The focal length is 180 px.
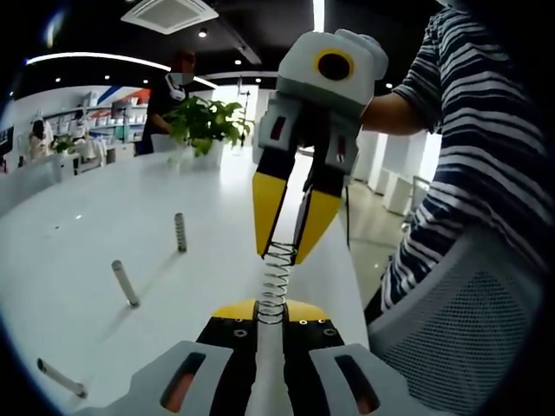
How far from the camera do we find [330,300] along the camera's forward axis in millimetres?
200

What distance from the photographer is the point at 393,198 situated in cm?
314.1

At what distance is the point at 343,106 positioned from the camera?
12.6 cm

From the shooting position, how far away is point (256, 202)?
109 millimetres

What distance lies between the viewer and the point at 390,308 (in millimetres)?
157

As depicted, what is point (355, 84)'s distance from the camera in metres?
0.10

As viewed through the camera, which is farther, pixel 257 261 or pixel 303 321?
pixel 257 261

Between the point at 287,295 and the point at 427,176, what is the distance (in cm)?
464.9

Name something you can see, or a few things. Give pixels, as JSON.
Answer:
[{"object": "spring", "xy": [277, 281]}]

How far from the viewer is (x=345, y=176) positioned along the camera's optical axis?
0.12 meters

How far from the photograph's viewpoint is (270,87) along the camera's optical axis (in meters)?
4.35

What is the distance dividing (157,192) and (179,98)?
1.07 metres

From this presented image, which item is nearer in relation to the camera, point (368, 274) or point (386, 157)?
point (368, 274)

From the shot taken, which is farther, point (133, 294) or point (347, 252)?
point (347, 252)

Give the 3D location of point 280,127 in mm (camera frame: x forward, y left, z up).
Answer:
(125, -4, 65)

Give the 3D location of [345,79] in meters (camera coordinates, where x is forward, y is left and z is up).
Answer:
(0.101, -0.052, 0.101)

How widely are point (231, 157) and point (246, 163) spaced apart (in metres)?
0.19

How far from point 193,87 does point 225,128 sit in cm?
599.1
